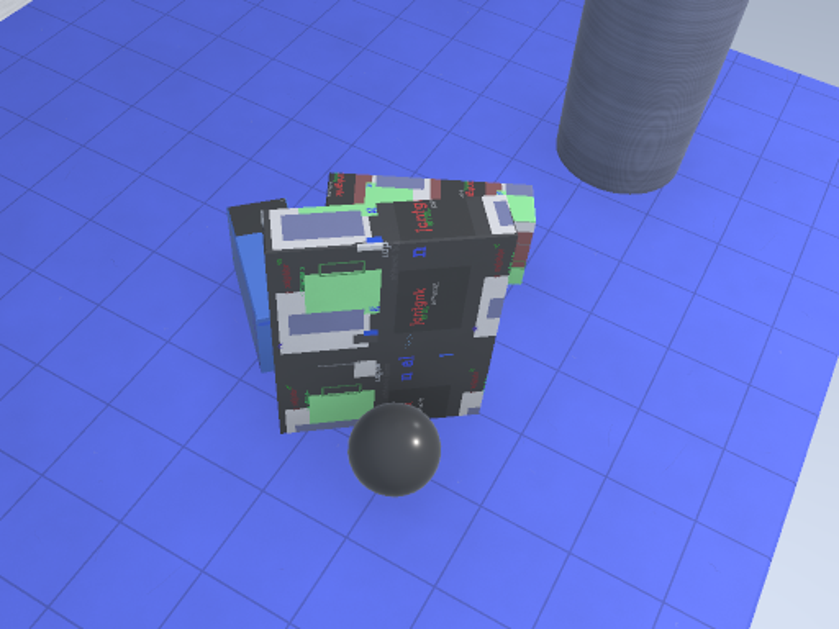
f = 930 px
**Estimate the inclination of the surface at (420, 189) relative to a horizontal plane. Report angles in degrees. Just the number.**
0

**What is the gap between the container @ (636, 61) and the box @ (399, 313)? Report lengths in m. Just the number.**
0.166

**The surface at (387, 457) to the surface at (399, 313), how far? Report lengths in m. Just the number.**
0.064

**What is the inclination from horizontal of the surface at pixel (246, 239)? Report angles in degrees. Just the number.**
1

